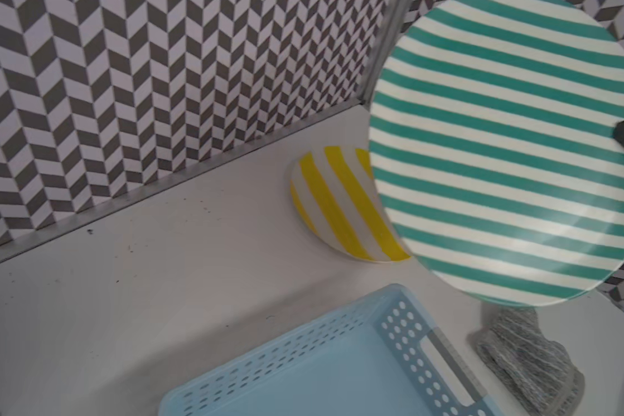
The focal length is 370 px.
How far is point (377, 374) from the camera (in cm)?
46.4
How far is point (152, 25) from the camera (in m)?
0.429
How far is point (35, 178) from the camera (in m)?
0.439
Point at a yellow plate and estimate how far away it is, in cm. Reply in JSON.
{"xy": [335, 202], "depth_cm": 64.2}
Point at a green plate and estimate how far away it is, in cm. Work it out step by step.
Location: (511, 144)
Endpoints: (370, 157), (615, 140)
Apparent size = √((615 − 370)² + (157 − 140)²) = 246 px
Real size ≈ 20.6 cm
Depth = focal length × real size / apparent size = 370 × 20.6 / 246 = 31.0 cm
